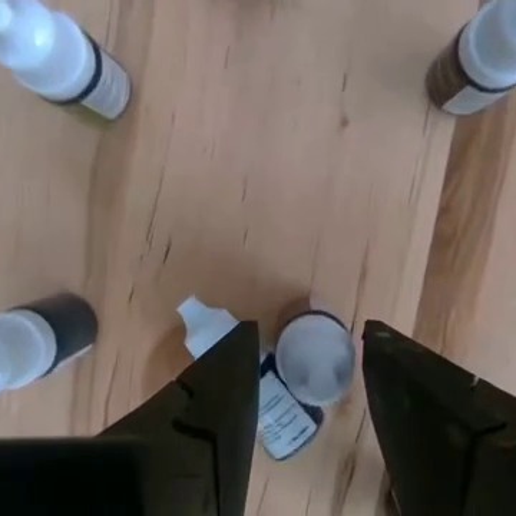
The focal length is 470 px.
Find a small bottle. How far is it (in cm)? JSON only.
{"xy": [32, 337], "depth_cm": 10.5}
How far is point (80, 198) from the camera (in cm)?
13.4
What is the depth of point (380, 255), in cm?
13.2
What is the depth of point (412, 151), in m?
0.130
